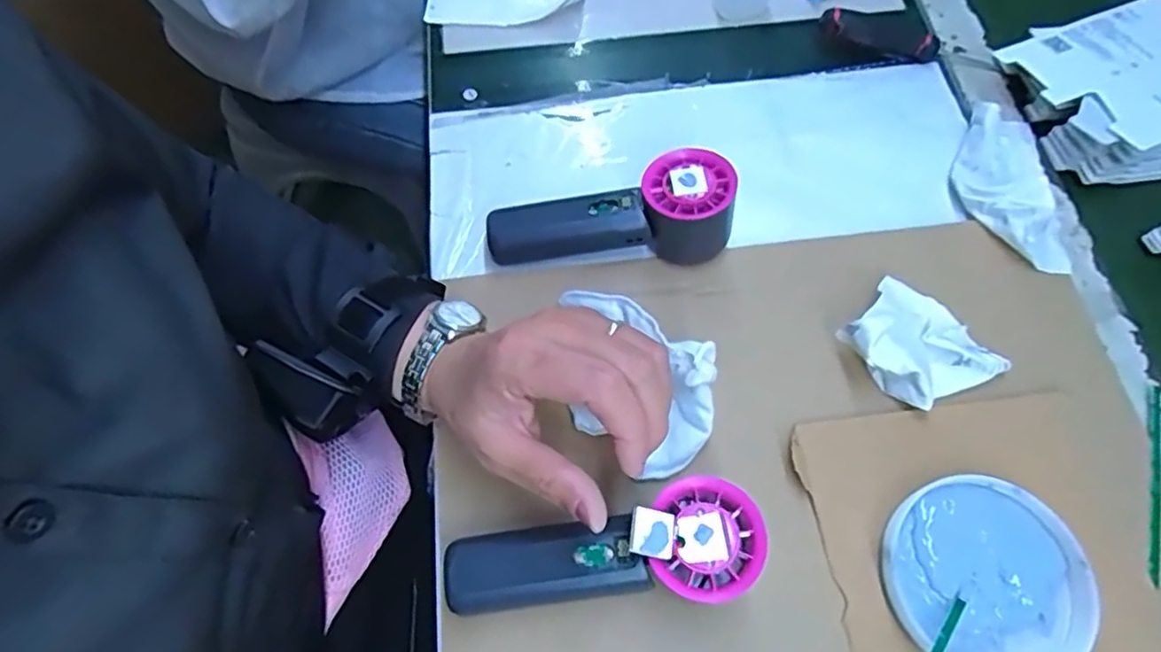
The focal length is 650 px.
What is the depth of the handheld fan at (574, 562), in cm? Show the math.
Endpoints: (444, 552), (768, 536)
True size ≈ 16.0 cm
Apparent size = √((768 - 444)² + (552 - 536)²) = 324 px
Depth = focal length × true size / apparent size = 650 × 16.0 / 324 = 32.1 cm
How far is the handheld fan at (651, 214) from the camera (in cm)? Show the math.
Endpoints: (490, 214), (734, 211)
True size ≈ 15.7 cm
Apparent size = √((734 - 490)² + (214 - 211)²) = 244 px
Depth = focal length × true size / apparent size = 650 × 15.7 / 244 = 41.8 cm
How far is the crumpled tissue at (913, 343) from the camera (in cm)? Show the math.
Endpoints: (884, 276), (1000, 374)
True size ≈ 9.1 cm
Apparent size = √((1000 - 884)² + (374 - 276)²) = 152 px
Depth = focal length × true size / apparent size = 650 × 9.1 / 152 = 38.9 cm
